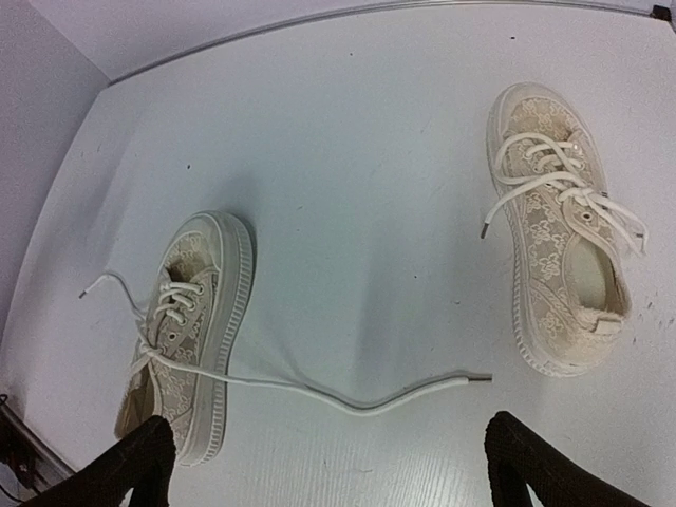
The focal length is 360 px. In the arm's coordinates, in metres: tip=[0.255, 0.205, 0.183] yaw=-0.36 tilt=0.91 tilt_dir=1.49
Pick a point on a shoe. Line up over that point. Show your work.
Shoe: pixel (571, 295)
Going straight down, the gripper lands at: (417, 410)
Gap right in the image ≈ 0.108 m
Gap up in the image ≈ 0.057 m
Image right, in the arm's axes = (cos(yaw), sin(yaw)) = (cos(-0.36), sin(-0.36)) = (0.936, -0.352)
Image up, in the arm's axes = (-sin(yaw), cos(yaw)) = (0.352, 0.936)
Move = gap right · image right + gap up · image up = 0.108 · (0.936, -0.352) + 0.057 · (0.352, 0.936) = (0.121, 0.015) m
Target = tip + move = (0.255, 0.205) + (0.121, 0.015) = (0.376, 0.220) m
Length of the move = √(0.121² + 0.015²) = 0.122 m
Lined up to begin with (within 0.02 m)? 0.122 ≥ 0.02, so no
